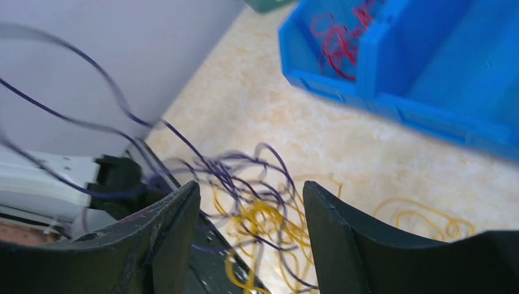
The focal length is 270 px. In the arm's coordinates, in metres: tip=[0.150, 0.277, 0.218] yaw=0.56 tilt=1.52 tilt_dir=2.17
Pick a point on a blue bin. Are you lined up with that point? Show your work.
Blue bin: pixel (437, 70)
Spot straight below the gripper: (357, 261)
Error right in the picture ≈ 0.153 m
Error up in the picture ≈ 0.208 m
Picture right, in the arm's axes = (cos(yaw), sin(yaw)) = (cos(0.56), sin(0.56)) = (0.847, 0.531)
Picture up, in the arm's axes = (-sin(yaw), cos(yaw)) = (-0.531, 0.847)
Move = error right * picture right + error up * picture up = 0.153 * (0.847, 0.531) + 0.208 * (-0.531, 0.847) = (0.019, 0.257) m
New position = tip + move = (0.150, 0.277) + (0.019, 0.257) = (0.169, 0.534) m
Distance to move = sqrt(0.019^2 + 0.257^2) = 0.258 m
Lined up (within 0.02 m)? 0.258 >= 0.02, so no
